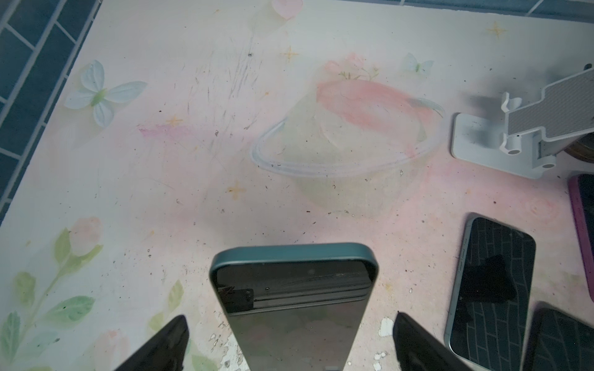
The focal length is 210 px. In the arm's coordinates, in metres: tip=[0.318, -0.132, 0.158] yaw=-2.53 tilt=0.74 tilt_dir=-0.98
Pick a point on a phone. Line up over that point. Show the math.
Phone: pixel (294, 294)
Going straight down, the gripper lands at: (286, 319)
Error right in the picture ~ 0.003 m
Error up in the picture ~ 0.013 m
Picture right, in the arm's axes = (cos(yaw), sin(yaw)) = (cos(-2.53), sin(-2.53)) = (-0.819, -0.574)
Picture up, in the arm's axes = (-sin(yaw), cos(yaw)) = (0.574, -0.819)
Move = error right * picture right + error up * picture up = 0.003 * (-0.819, -0.574) + 0.013 * (0.574, -0.819) = (0.005, -0.012) m
Goal = tip + move = (0.318, -0.132) + (0.005, -0.012) = (0.323, -0.144) m
Length of the move = sqrt(0.005**2 + (-0.012)**2) = 0.013 m
Lined up already (within 0.02 m)? 0.013 < 0.02, so yes
